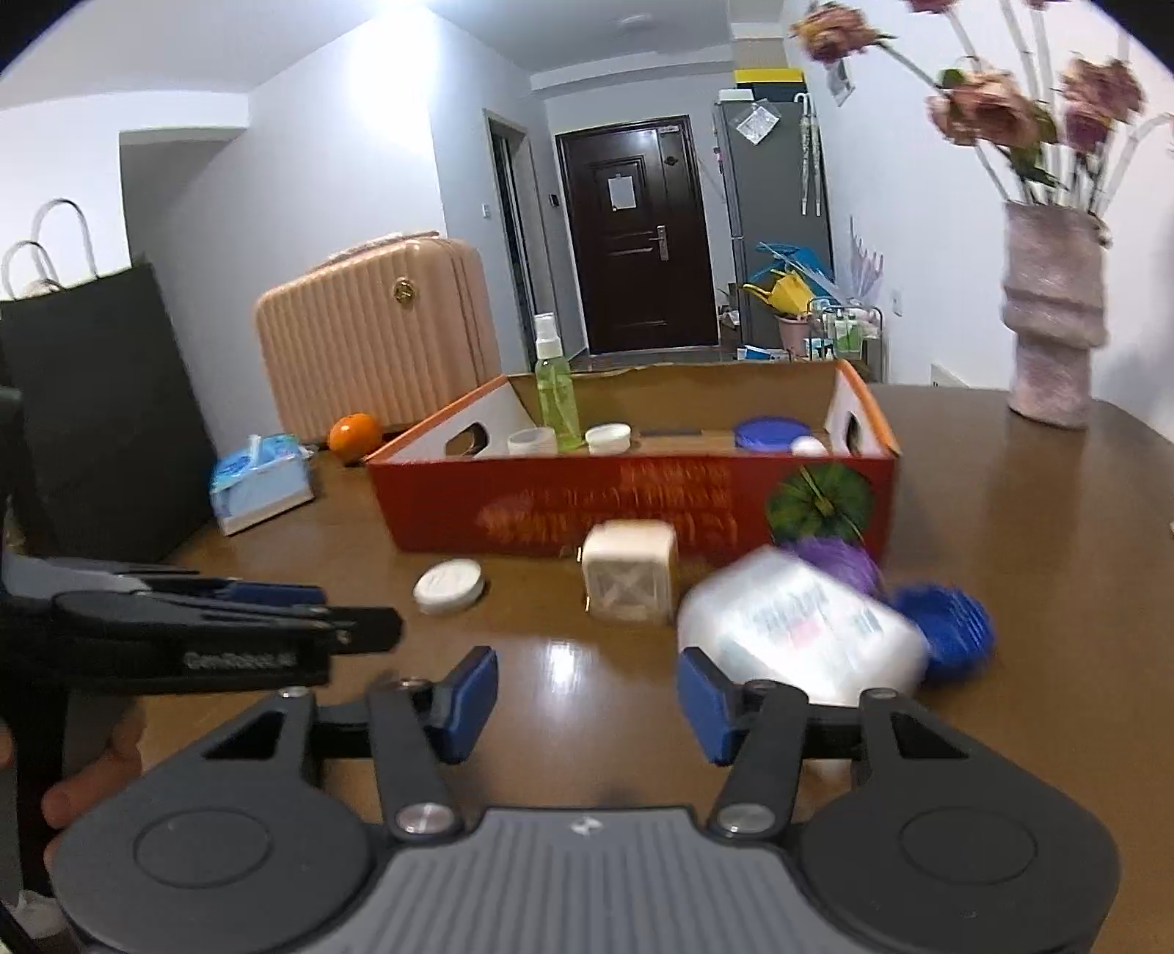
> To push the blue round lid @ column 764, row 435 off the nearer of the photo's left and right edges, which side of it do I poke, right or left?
left
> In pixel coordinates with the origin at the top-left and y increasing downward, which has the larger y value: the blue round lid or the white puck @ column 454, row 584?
the white puck
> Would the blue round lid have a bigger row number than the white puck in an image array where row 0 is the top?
no
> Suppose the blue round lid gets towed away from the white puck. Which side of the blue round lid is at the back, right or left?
left
